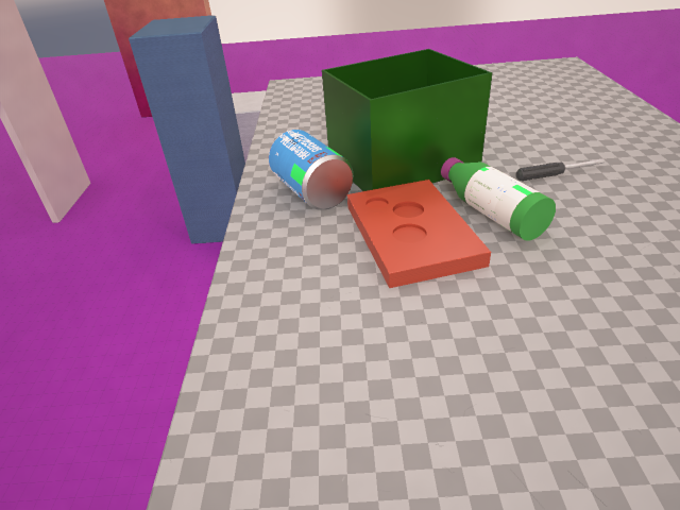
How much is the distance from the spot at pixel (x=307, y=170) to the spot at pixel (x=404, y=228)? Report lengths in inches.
About 5.4 inches.
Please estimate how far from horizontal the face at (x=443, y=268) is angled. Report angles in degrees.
About 89 degrees.
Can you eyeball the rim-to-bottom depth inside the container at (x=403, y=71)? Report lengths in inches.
About 5.2 inches.
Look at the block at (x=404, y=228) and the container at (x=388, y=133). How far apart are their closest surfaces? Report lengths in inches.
About 0.2 inches.
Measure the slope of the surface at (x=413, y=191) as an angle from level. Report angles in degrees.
About 0 degrees.
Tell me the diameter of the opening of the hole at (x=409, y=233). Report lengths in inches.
About 1.5 inches.
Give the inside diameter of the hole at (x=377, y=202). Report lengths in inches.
About 1.1 inches.
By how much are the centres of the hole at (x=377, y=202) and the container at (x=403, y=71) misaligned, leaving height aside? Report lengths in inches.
About 5.8 inches.
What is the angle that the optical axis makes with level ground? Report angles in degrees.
About 37 degrees.
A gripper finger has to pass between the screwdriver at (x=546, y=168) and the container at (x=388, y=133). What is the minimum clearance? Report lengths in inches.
About 2.0 inches.
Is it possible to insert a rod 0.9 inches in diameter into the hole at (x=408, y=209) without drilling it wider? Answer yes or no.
Yes.
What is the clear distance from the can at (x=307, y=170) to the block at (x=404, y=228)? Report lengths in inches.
About 0.3 inches.
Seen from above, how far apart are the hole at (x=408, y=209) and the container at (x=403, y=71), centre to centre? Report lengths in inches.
About 6.3 inches.
